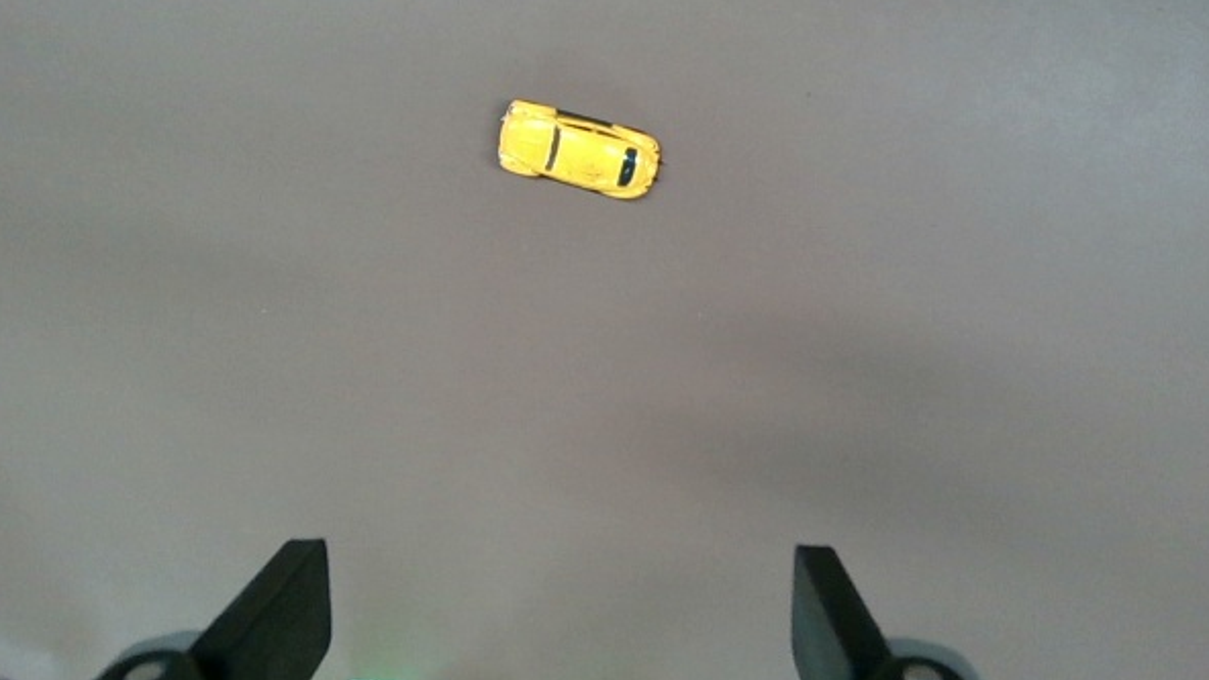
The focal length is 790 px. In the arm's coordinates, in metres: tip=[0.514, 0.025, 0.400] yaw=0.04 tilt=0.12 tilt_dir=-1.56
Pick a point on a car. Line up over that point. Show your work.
Car: at (576, 150)
Going straight down, the gripper lands at: (600, 226)
Gap right in the picture: about -0.014 m
Gap up in the picture: about 0.057 m
Picture right, in the arm's axes = (cos(yaw), sin(yaw)) = (cos(0.04), sin(0.04)) = (0.999, 0.040)
Picture up, in the arm's axes = (-sin(yaw), cos(yaw)) = (-0.040, 0.999)
Move = gap right * picture right + gap up * picture up = -0.014 * (0.999, 0.040) + 0.057 * (-0.040, 0.999) = (-0.016, 0.056) m
Target = tip + move = (0.514, 0.025) + (-0.016, 0.056) = (0.498, 0.081) m
Distance to move = sqrt((-0.016)^2 + 0.056^2) = 0.058 m
Lined up before the move (within 0.02 m)? 0.058 >= 0.02, so no
